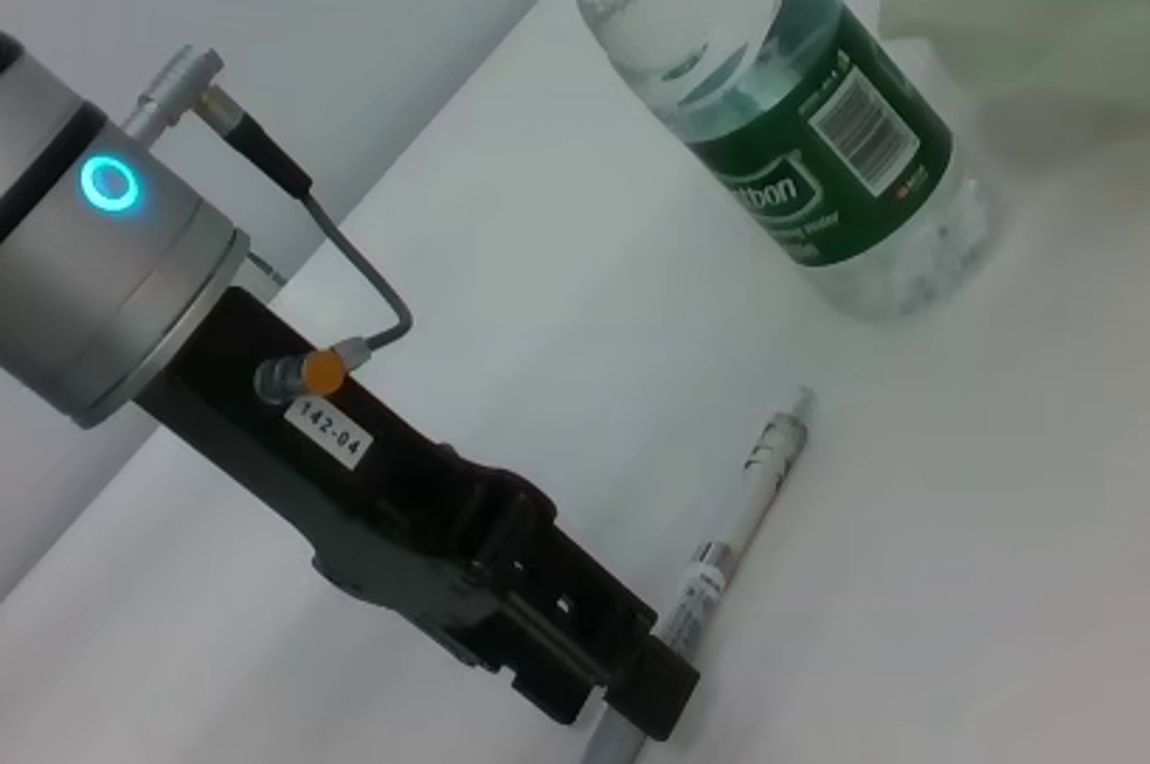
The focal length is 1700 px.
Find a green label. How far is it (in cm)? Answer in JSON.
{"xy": [850, 153], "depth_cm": 45.4}
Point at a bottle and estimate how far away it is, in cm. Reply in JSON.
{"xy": [707, 9], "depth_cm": 44.0}
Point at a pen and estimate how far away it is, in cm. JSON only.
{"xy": [611, 754], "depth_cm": 42.9}
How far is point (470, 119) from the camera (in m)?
0.864
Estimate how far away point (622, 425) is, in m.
0.552
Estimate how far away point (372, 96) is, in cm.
90.9
